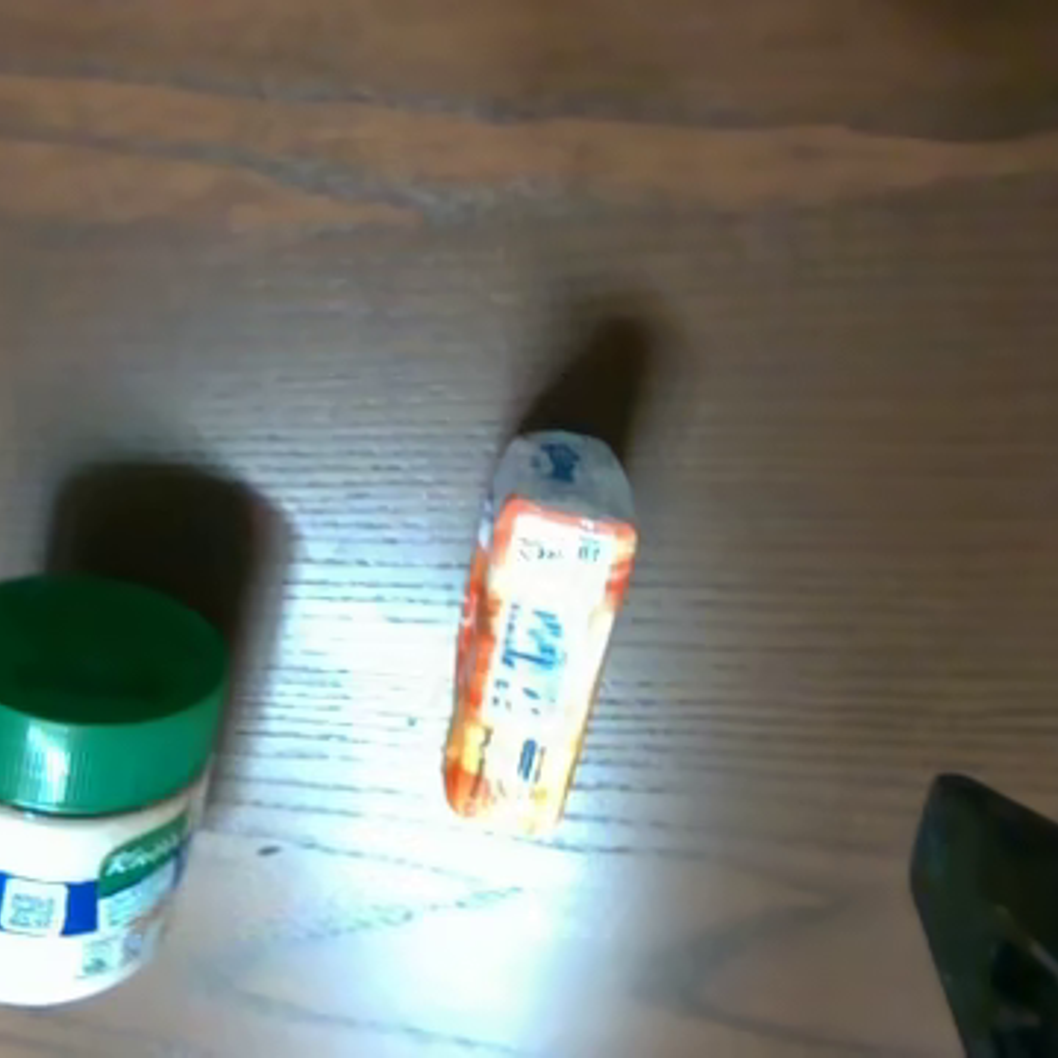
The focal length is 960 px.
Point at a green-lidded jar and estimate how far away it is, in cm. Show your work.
Pixel: (80, 665)
Opposite edges: (65, 999), (80, 576)
Size in the image = √((80 - 65)² + (999 - 576)²) = 423 px
Actual size ≈ 9.9 cm
Distance from the camera = focal length × actual size / size in the image = 960 × 9.9 / 423 = 22.5 cm
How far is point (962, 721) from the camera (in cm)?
23.6
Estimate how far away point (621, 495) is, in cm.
19.1
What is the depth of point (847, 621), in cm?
23.1
